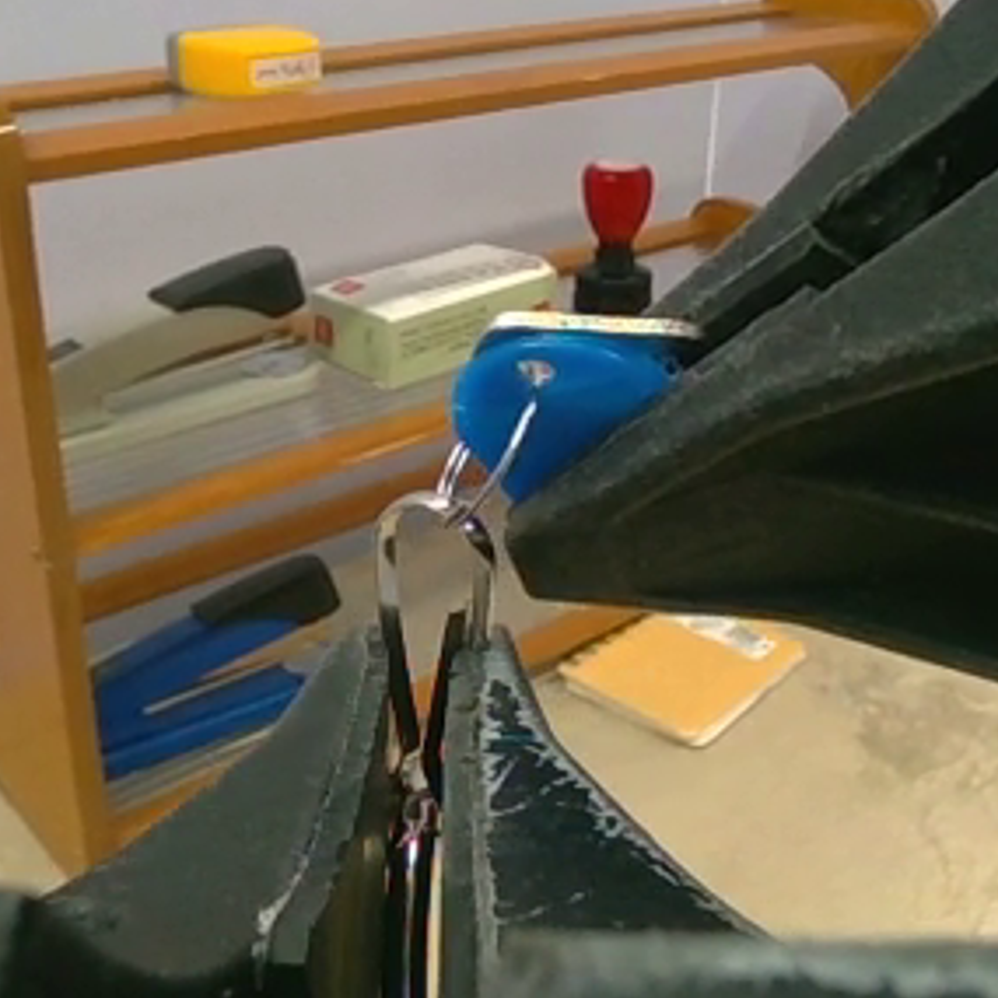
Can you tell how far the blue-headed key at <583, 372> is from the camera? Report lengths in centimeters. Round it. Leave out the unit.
12
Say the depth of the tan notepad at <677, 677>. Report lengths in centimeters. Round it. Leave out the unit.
66
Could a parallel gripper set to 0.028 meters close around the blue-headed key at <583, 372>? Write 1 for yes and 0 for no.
1
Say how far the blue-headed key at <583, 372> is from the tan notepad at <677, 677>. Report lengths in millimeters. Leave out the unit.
554
